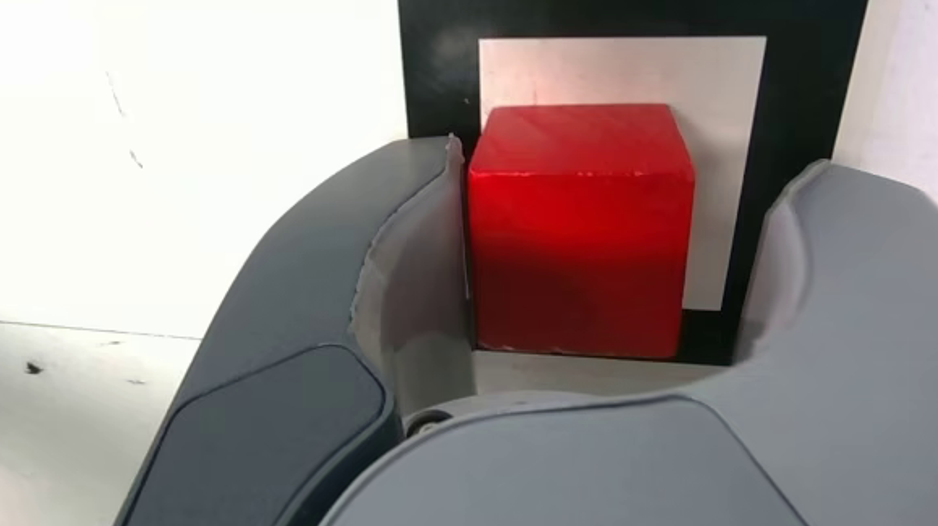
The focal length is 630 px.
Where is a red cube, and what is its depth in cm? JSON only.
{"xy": [579, 188], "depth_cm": 11.2}
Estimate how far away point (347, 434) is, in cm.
6.5
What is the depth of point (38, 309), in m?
0.20
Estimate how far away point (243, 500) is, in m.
0.06
